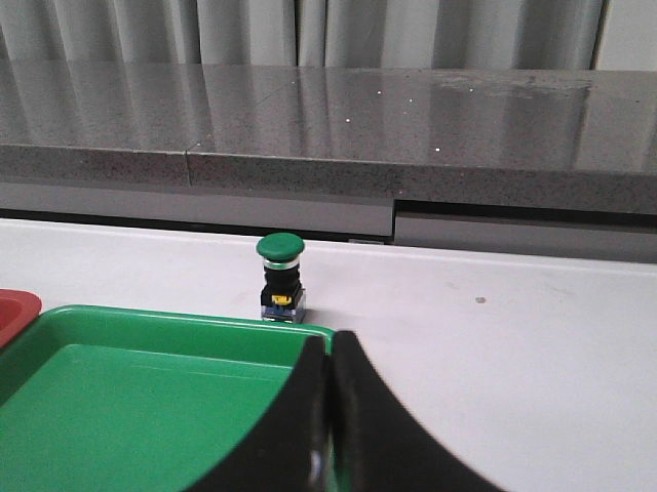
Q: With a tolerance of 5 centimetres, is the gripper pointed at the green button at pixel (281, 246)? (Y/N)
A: N.
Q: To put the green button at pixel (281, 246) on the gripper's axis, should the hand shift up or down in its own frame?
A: The gripper should go down.
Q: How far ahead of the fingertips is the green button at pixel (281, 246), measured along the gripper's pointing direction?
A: About 26.9 centimetres along the axis.
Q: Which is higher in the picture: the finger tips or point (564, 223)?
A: Point (564, 223) is higher in the picture.
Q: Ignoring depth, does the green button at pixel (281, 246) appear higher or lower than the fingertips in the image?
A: In the image, the green button at pixel (281, 246) appears higher than the fingertips.
